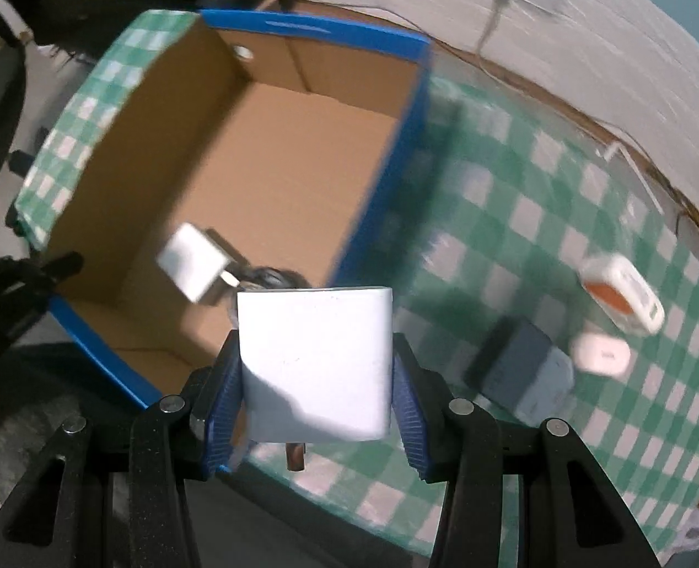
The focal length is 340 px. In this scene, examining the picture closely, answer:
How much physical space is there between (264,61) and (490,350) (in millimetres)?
349

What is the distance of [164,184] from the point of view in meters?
0.31

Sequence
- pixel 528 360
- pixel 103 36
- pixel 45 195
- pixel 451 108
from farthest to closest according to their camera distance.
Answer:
pixel 103 36, pixel 45 195, pixel 451 108, pixel 528 360

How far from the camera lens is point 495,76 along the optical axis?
0.70 m

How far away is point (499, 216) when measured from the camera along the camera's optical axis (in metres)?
0.27

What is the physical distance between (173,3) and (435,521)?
1111 millimetres

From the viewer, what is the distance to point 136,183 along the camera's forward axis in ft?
0.89

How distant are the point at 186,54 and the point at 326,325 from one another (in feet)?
1.01

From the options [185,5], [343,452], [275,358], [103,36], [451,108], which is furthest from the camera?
[185,5]

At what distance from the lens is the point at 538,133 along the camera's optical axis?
0.27m

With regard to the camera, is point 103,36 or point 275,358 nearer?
point 275,358

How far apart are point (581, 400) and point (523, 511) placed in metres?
0.29

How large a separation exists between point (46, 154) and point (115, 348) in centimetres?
41.7

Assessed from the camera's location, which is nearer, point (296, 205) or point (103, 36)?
point (296, 205)

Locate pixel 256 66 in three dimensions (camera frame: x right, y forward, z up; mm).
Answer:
(-96, 300, 232)

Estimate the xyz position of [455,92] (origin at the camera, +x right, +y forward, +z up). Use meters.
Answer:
(0.110, 0.286, 0.186)

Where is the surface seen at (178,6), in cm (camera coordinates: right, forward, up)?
(-43.0, 57.8, 72.2)

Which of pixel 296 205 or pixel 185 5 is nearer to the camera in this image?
pixel 296 205

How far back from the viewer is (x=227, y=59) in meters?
0.29

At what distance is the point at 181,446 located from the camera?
0.209ft

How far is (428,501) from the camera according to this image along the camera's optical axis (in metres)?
0.25

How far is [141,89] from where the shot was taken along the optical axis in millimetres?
222

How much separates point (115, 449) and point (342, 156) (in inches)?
11.69
